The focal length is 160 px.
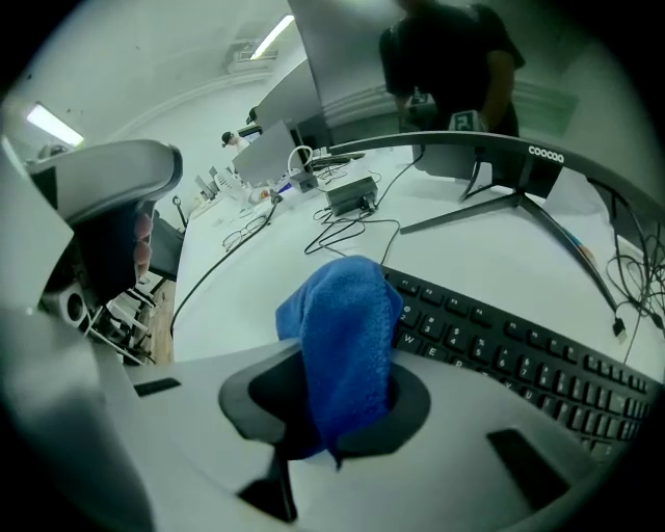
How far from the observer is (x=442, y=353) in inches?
3.24

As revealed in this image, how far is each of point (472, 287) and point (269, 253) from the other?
30.5cm

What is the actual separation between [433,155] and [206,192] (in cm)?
288.8

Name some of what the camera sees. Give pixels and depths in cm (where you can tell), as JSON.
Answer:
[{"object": "keyboard", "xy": [520, 349]}, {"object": "cloth", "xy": [343, 333], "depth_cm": 7.6}]

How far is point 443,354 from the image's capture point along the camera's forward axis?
8.2 cm

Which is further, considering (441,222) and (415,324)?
(441,222)

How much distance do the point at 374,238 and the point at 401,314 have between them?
5.29 inches

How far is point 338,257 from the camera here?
8.51 inches

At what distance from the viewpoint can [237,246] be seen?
30.3 centimetres

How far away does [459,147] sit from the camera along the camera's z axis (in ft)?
0.666

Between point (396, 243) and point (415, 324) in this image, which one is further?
point (396, 243)

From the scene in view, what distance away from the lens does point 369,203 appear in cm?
26.7

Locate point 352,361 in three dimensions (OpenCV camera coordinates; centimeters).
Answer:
(1.1, 4.9, 7.1)

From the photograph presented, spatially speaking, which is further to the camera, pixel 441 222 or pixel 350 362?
pixel 441 222

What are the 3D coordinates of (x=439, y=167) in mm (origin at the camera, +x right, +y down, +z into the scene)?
(226, -200, 263)

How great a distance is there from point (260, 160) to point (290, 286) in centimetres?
78.3

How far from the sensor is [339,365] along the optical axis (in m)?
0.074

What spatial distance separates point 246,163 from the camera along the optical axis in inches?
30.87
